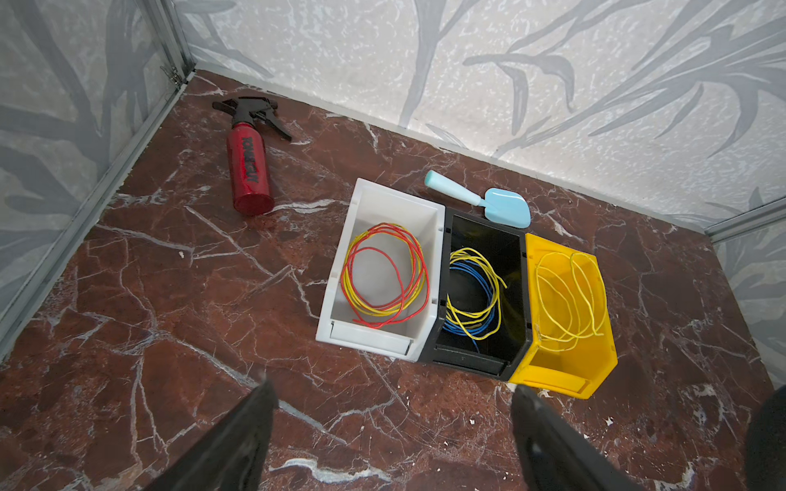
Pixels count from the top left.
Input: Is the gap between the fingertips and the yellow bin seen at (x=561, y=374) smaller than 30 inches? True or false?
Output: true
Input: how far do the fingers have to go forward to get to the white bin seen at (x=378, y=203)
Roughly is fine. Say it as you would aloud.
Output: eleven inches
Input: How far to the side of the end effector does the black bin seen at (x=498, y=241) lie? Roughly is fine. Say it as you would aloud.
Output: right six inches
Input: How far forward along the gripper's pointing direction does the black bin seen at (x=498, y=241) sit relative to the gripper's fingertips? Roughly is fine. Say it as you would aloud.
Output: eleven inches
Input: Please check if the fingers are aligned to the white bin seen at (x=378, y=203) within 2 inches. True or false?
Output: true
